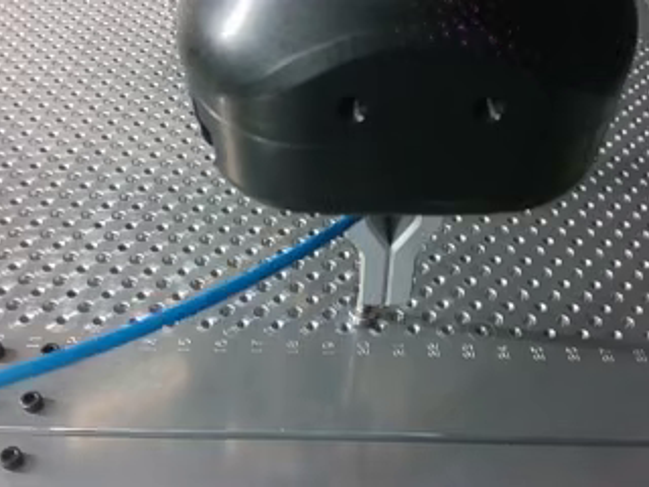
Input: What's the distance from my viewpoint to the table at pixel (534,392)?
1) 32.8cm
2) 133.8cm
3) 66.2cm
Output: 1)
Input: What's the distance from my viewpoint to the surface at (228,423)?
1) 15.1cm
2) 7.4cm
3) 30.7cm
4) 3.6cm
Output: 3)
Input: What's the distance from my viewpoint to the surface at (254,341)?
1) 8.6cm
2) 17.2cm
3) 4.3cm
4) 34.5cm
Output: 4)
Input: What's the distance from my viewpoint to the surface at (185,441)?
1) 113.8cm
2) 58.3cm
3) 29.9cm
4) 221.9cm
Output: 3)
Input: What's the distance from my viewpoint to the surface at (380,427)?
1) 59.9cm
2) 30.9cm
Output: 2)
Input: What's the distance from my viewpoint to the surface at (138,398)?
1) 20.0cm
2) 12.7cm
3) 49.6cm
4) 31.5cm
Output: 4)
